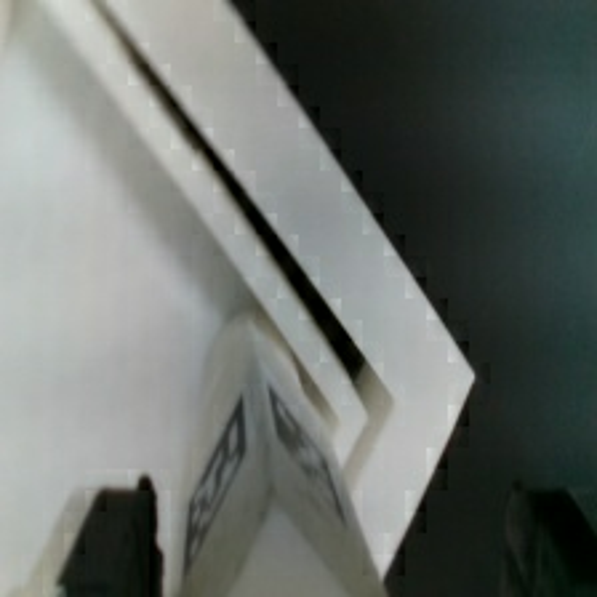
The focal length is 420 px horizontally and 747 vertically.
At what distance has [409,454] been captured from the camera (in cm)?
13.0

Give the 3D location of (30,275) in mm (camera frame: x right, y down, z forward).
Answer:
(-84, -3, 131)

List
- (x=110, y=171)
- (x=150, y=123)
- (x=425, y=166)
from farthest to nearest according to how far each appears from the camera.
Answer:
(x=425, y=166) > (x=110, y=171) > (x=150, y=123)

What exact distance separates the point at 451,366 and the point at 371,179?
0.046m

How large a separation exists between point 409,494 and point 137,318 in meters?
0.093

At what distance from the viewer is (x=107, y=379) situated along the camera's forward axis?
0.138 meters

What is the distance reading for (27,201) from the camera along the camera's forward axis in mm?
129

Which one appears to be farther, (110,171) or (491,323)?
(491,323)

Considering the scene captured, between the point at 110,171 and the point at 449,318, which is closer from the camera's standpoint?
the point at 110,171

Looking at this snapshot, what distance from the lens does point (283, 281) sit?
0.396 feet

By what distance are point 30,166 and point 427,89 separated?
130 mm

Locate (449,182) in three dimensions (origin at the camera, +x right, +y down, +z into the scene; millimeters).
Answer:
(54, -23, 155)

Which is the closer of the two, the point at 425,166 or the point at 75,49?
the point at 75,49

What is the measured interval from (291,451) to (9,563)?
0.379 feet

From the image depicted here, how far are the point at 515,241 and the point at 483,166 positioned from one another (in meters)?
0.022

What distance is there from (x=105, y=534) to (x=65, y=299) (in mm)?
79

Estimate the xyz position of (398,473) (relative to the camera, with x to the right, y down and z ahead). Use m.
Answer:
(0.030, 0.031, 0.130)

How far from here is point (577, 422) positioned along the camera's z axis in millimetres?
177

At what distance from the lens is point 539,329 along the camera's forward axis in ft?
0.553

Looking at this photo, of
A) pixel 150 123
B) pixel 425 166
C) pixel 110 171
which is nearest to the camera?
pixel 150 123

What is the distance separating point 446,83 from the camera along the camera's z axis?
151 mm

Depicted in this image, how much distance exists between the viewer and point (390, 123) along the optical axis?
5.86 inches

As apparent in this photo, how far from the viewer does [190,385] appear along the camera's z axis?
14.3 centimetres
